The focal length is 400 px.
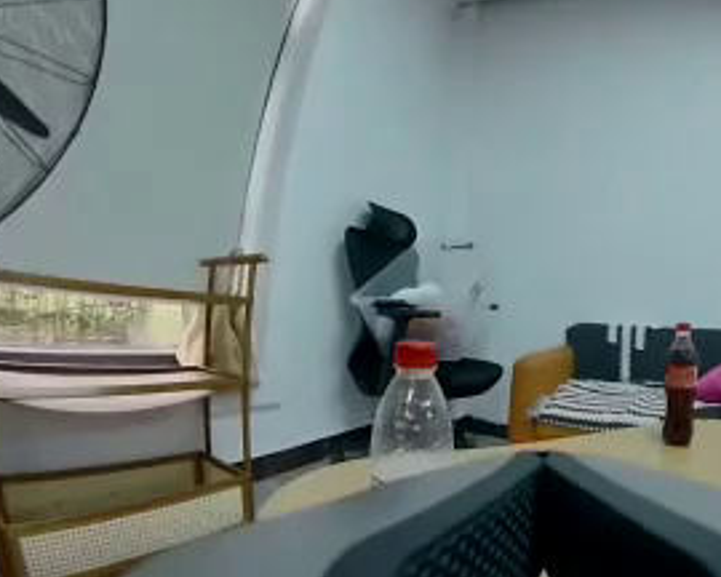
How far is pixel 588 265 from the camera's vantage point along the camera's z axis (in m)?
1.71

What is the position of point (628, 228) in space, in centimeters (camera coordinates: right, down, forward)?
(122.2, -27.7, 158.2)

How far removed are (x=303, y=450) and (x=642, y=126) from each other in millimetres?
2141

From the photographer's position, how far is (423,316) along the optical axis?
1.40 metres

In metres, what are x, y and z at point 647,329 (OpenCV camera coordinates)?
(1.234, 0.215, 1.480)

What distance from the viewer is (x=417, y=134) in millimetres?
2101

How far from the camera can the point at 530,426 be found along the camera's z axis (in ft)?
4.02

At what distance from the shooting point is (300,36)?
163.8 centimetres

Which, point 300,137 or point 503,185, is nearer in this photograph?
point 300,137

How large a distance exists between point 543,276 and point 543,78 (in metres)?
1.14

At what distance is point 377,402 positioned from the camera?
1987mm

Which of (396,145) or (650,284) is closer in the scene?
(650,284)

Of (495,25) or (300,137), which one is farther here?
(495,25)

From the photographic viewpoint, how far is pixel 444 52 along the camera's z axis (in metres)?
2.22

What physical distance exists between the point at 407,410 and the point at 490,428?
1937 mm

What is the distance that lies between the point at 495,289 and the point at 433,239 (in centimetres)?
45.6

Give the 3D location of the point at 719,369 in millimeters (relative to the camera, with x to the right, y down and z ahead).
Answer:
(1203, 330, 1024)

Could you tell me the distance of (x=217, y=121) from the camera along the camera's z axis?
1522mm

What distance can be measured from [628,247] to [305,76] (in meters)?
1.60

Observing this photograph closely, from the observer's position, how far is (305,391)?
1.68 metres

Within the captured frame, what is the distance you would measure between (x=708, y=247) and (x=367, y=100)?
173.1cm
